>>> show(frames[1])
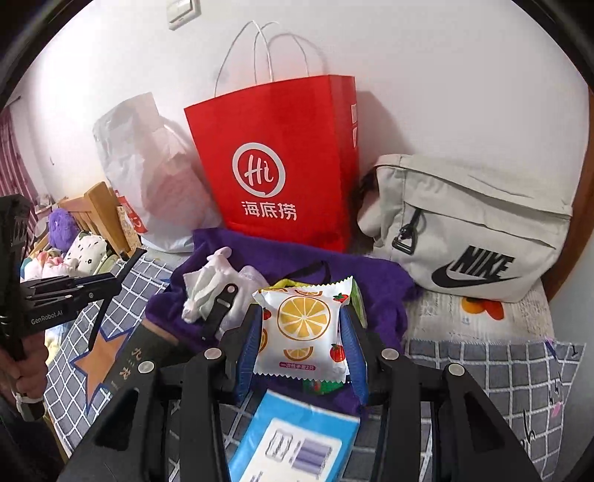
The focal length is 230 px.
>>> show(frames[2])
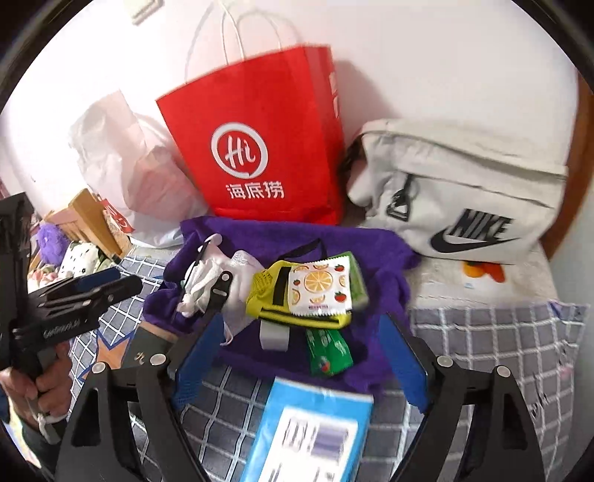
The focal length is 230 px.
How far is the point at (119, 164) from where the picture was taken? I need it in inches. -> about 9.8 in
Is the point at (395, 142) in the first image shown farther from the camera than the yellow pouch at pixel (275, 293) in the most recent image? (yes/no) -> yes
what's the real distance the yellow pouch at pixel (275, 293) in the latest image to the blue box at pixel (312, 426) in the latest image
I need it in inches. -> about 5.3 in
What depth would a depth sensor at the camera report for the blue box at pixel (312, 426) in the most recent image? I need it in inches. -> about 5.7 in
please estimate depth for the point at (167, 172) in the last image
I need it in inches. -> about 13.4 in
